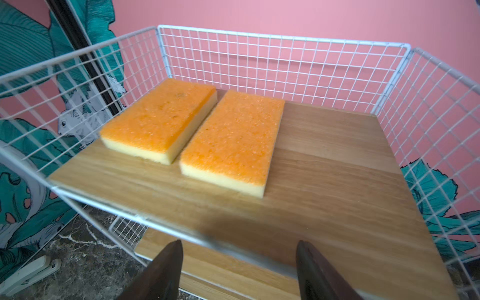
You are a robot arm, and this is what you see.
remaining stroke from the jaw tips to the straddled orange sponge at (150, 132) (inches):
3.2
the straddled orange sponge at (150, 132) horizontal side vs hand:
left
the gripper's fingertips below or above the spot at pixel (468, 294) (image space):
above
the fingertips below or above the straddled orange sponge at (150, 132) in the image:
below
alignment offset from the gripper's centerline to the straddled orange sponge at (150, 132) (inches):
left by 3.0 and up by 1.5
